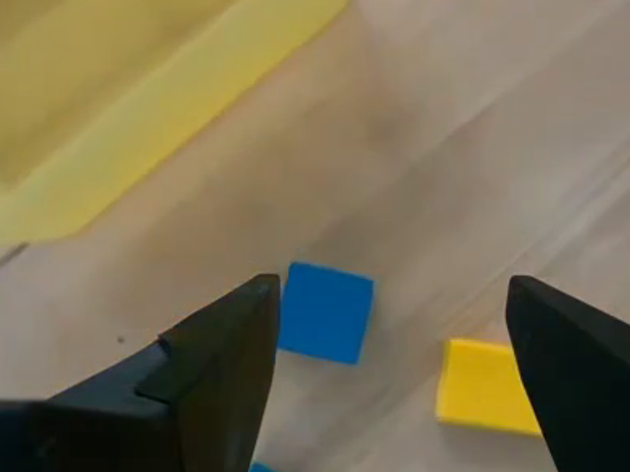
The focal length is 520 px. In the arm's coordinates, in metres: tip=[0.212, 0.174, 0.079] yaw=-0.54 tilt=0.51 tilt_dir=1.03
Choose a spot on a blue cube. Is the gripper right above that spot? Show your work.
Blue cube: at (326, 311)
Going straight down, the gripper lands at: (384, 298)
Offset right in the picture ≈ -0.021 m
Offset up in the picture ≈ -0.004 m
Picture right, in the arm's axes = (cos(yaw), sin(yaw)) = (cos(-0.54), sin(-0.54)) = (0.858, -0.514)
Picture up, in the arm's axes = (-sin(yaw), cos(yaw)) = (0.514, 0.858)
Move = offset right · picture right + offset up · picture up = -0.021 · (0.858, -0.514) + (-0.004) · (0.514, 0.858) = (-0.020, 0.007) m
Goal = tip + move = (0.212, 0.174) + (-0.020, 0.007) = (0.192, 0.181) m
Length of the move = √((-0.020)² + 0.007²) = 0.021 m
Lined up (within 0.02 m)? 0.021 ≥ 0.02, so no
